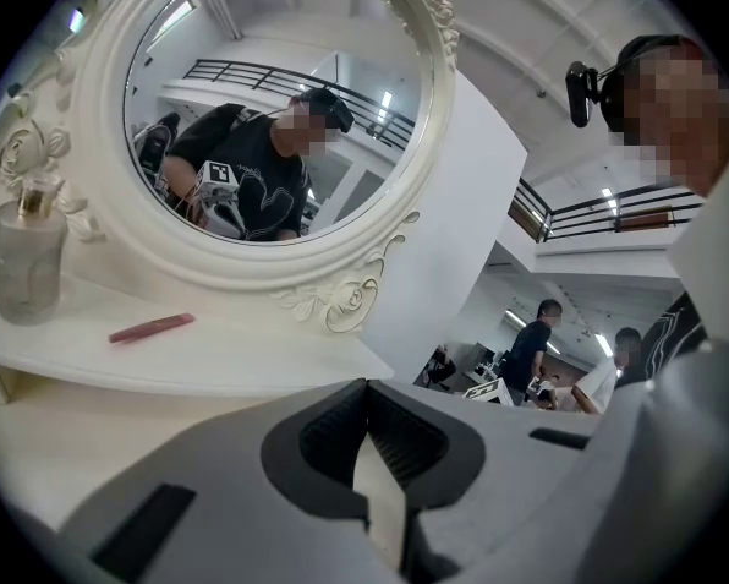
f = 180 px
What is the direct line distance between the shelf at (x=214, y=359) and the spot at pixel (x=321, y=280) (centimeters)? around 19 cm
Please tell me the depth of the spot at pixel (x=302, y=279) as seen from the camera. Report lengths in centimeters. around 26 cm
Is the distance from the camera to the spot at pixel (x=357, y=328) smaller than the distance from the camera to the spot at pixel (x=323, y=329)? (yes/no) no
